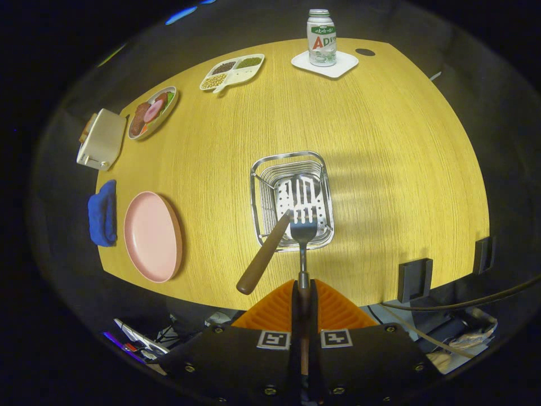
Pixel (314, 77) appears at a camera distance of 29.3 centimetres.
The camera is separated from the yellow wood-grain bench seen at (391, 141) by 24.0 centimetres.
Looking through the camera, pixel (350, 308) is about 8.5 centimetres away.
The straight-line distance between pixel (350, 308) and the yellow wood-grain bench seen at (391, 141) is 29.5 centimetres.
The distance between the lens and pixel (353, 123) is 26.2 centimetres.
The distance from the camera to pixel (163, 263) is 33.1 centimetres.
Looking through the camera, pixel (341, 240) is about 24.8 centimetres away.
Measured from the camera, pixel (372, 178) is 24.5 centimetres away.
